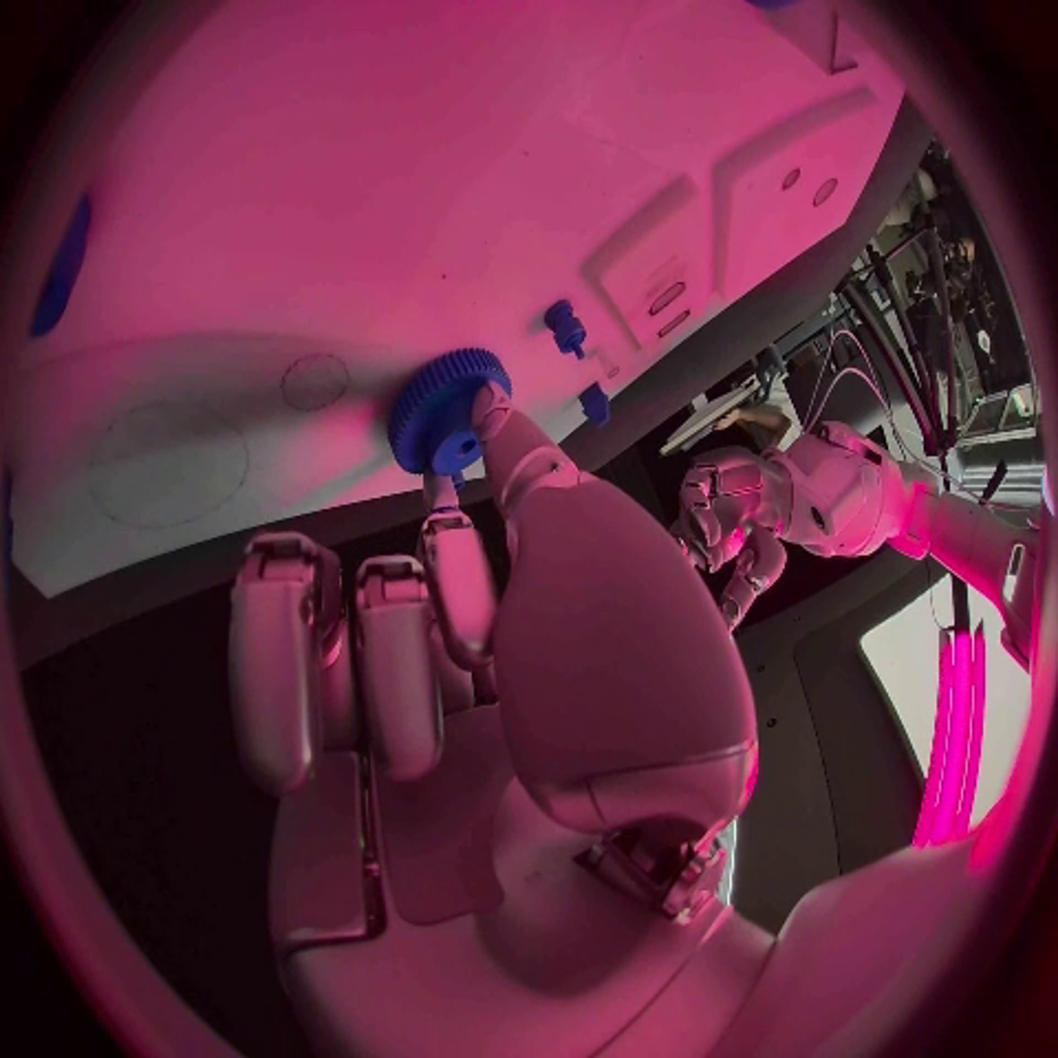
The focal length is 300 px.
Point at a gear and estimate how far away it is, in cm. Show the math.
Position in the image: (450, 413)
Edges: (412, 473), (477, 348)
Size in pixels = √((477 − 412)² + (473 − 348)²) = 141 px
Actual size ≈ 5.7 cm
Depth = focal length × actual size / size in pixels = 300 × 5.7 / 141 = 12.1 cm
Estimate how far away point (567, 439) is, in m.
0.321
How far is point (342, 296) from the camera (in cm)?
6.3
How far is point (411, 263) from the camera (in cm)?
6.8
